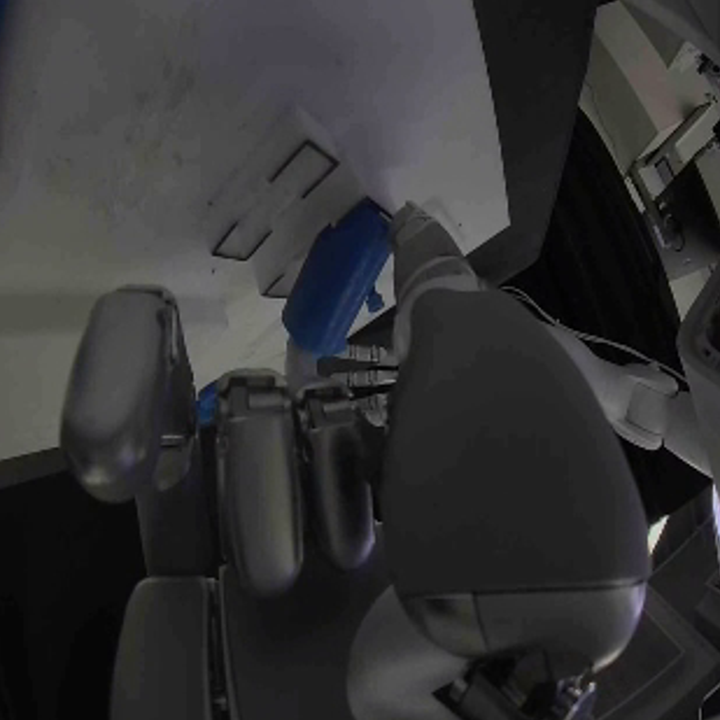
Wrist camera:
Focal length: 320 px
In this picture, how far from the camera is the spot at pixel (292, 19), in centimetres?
6.6 cm
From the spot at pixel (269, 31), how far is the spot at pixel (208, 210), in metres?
0.065 m
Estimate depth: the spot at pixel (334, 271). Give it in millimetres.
132 mm
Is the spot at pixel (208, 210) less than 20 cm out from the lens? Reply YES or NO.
YES
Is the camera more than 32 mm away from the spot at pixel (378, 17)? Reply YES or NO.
YES
